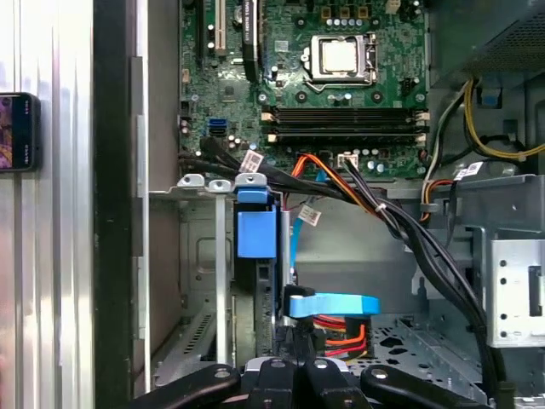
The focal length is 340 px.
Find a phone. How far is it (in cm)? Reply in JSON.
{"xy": [20, 106], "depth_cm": 33.5}
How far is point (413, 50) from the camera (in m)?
0.34
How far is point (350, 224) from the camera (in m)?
0.35
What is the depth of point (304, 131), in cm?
32.7
